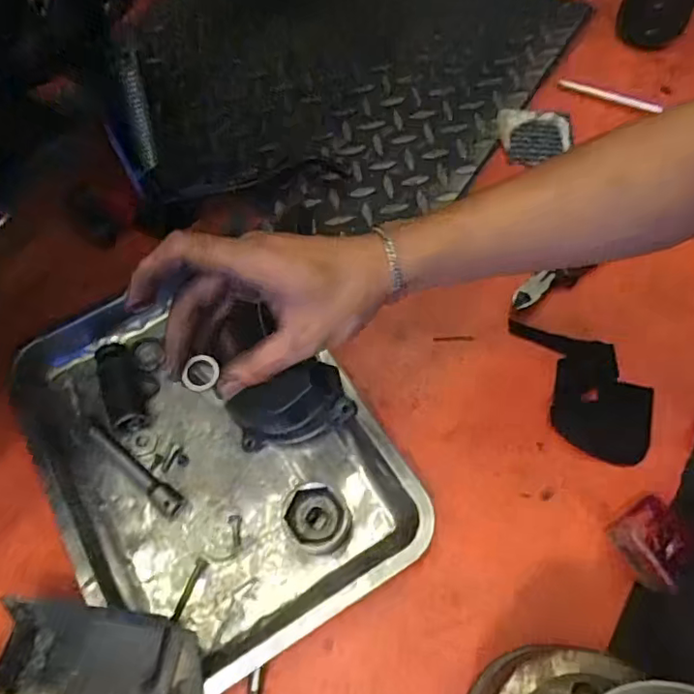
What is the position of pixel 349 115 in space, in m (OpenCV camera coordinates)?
(0.003, -0.280, 0.711)

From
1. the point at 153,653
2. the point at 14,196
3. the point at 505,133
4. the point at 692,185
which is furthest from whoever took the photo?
the point at 505,133

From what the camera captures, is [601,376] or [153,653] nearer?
[153,653]

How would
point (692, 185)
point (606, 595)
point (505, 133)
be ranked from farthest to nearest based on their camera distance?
point (505, 133) > point (606, 595) > point (692, 185)

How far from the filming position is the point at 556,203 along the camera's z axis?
351mm

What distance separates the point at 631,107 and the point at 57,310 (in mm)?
703

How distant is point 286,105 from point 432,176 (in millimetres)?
195

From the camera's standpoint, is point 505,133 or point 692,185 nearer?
point 692,185

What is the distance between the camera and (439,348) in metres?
0.56

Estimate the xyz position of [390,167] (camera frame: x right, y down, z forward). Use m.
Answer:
(0.050, -0.204, 0.671)

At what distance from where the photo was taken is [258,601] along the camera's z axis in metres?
0.47

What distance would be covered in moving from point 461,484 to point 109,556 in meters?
0.30

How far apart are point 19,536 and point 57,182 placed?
34.0cm

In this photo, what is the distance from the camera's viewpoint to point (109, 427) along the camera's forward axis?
1.700 ft

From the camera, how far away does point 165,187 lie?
60.4 centimetres

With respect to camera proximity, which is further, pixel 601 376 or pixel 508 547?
pixel 601 376

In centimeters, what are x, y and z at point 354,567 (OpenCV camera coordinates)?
(0.6, 18.0, 47.7)

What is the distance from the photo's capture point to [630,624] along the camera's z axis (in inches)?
19.44

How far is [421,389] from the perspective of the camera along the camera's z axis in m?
0.55

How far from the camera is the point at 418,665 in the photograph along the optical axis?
44.8 centimetres

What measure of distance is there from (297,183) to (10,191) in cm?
29.0

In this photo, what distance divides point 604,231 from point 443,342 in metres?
0.22

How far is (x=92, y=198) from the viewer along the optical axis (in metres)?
0.60
